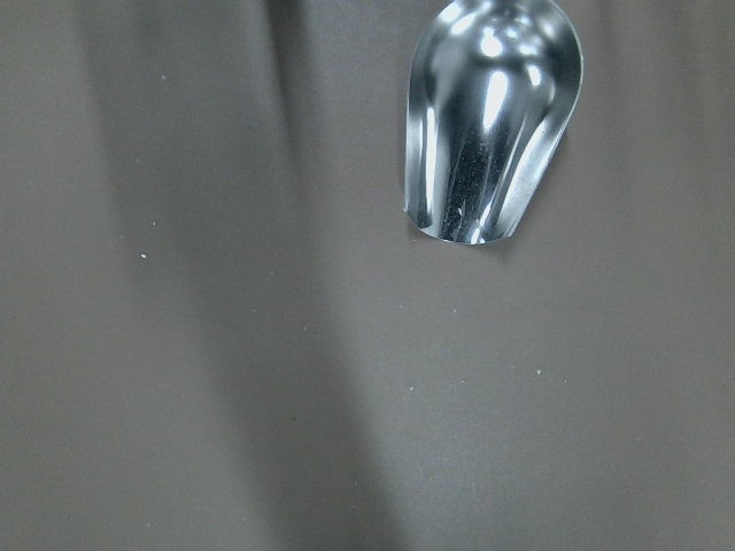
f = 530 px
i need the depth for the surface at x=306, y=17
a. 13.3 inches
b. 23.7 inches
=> a
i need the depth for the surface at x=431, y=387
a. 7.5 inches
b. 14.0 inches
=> b
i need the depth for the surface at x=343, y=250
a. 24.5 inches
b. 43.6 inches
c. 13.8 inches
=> c
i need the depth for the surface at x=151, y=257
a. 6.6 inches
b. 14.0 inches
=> b
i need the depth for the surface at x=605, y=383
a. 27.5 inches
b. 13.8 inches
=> b
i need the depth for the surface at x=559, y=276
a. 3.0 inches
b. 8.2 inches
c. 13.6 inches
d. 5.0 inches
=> c
